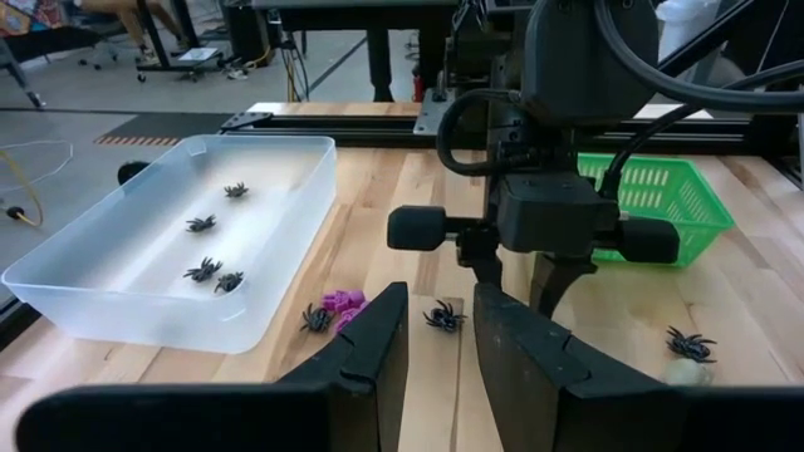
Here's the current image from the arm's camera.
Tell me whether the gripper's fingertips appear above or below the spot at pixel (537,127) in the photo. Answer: below
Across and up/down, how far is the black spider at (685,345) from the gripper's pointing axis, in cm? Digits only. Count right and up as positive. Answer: +18.9, -12.1
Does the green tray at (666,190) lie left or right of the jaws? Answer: right
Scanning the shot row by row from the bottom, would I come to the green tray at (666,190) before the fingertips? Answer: no
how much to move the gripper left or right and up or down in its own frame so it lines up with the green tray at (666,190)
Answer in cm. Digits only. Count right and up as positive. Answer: +25.2, -4.6
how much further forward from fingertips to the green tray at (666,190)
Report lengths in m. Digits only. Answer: 0.301
